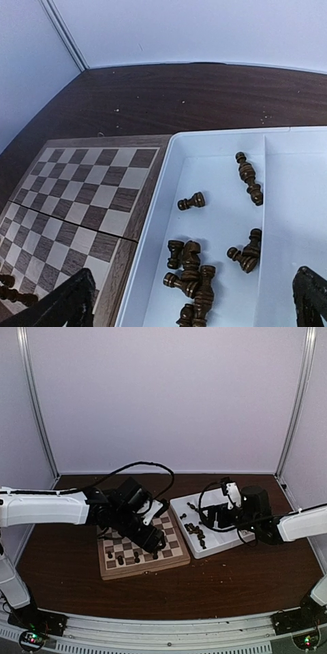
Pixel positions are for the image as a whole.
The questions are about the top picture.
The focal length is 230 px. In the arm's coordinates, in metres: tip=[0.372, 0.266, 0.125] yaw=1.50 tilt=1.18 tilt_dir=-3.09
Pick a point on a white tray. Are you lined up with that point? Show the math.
White tray: at (310, 205)
Where the gripper would land if lowered vertically: (230, 308)
Error right in the image ≈ 0.089 m
Error up in the image ≈ 0.085 m
Image right, in the arm's axes = (cos(yaw), sin(yaw)) = (cos(1.50), sin(1.50)) = (0.071, 0.997)
Image up, in the arm's axes = (-sin(yaw), cos(yaw)) = (-0.997, 0.071)
Move = error right × image right + error up × image up = 0.089 × (0.071, 0.997) + 0.085 × (-0.997, 0.071) = (-0.078, 0.095) m
New position = tip + move = (0.372, 0.266) + (-0.078, 0.095) = (0.294, 0.361) m
Length of the move = √((-0.078)² + 0.095²) = 0.123 m
Lined up (within 0.02 m)? 0.123 ≥ 0.02, so no
